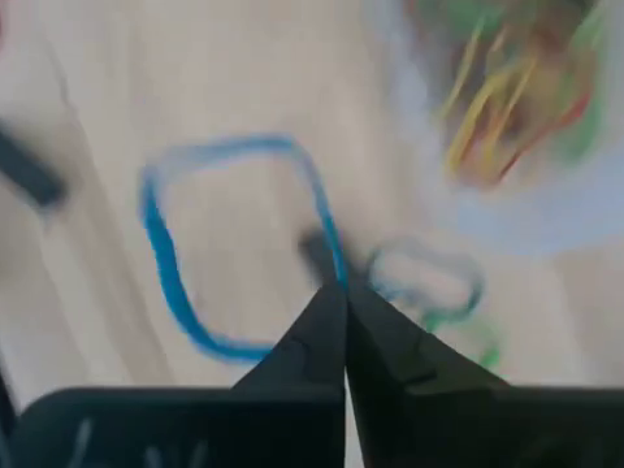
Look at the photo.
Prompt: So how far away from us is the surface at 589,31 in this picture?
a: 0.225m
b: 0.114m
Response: a: 0.225m

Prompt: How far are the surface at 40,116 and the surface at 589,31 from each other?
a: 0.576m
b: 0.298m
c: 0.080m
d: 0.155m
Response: b: 0.298m

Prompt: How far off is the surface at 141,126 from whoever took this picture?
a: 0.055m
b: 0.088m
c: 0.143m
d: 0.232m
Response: d: 0.232m

